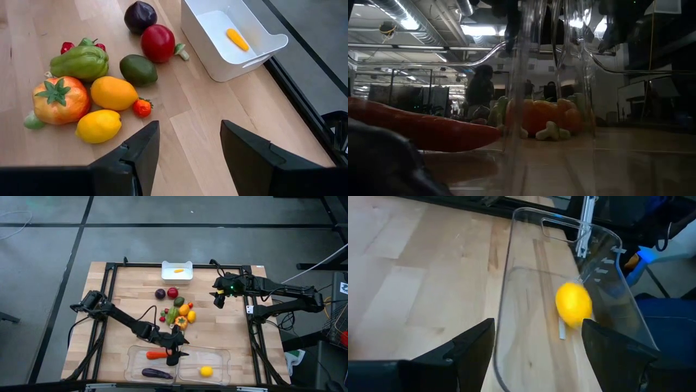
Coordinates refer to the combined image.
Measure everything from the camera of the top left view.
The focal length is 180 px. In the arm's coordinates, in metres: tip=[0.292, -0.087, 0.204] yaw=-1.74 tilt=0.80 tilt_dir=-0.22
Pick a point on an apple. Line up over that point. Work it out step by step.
Apple: at (157, 41)
Going straight down, the gripper lands at: (174, 162)
Error right in the image ≈ -0.033 m
Error up in the image ≈ 0.202 m
Image right, in the arm's axes = (cos(yaw), sin(yaw)) = (cos(-1.74), sin(-1.74)) = (-0.168, -0.986)
Image up, in the arm's axes = (-sin(yaw), cos(yaw)) = (0.986, -0.168)
Move = error right × image right + error up × image up = -0.033 × (-0.168, -0.986) + 0.202 × (0.986, -0.168) = (0.205, -0.001) m
Goal = tip + move = (0.292, -0.087) + (0.205, -0.001) = (0.497, -0.088) m
Length of the move = √(0.205² + (-0.001)²) = 0.205 m
Lined up before the move (within 0.02 m)? 0.205 ≥ 0.02, so no
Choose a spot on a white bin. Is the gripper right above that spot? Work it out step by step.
White bin: at (228, 38)
Going straight down, the gripper lands at: (174, 162)
Error right in the image ≈ 0.125 m
Error up in the image ≈ 0.270 m
Image right, in the arm's axes = (cos(yaw), sin(yaw)) = (cos(-1.74), sin(-1.74)) = (-0.168, -0.986)
Image up, in the arm's axes = (-sin(yaw), cos(yaw)) = (0.986, -0.168)
Move = error right × image right + error up × image up = 0.125 × (-0.168, -0.986) + 0.270 × (0.986, -0.168) = (0.245, -0.169) m
Goal = tip + move = (0.292, -0.087) + (0.245, -0.169) = (0.537, -0.256) m
Length of the move = √(0.245² + (-0.169)²) = 0.298 m
Lined up (within 0.02 m)? 0.298 ≥ 0.02, so no
